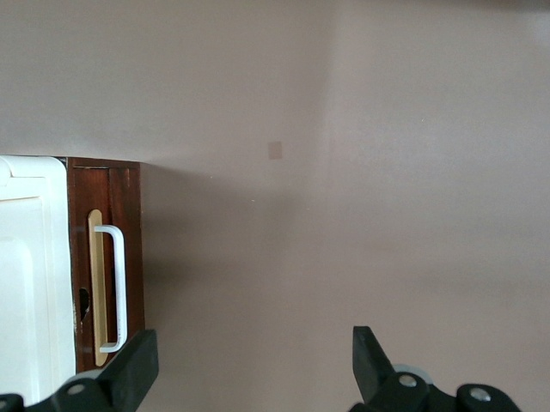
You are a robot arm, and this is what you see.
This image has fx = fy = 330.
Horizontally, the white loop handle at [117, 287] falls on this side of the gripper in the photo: left
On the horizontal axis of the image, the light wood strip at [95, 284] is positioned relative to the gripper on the left.
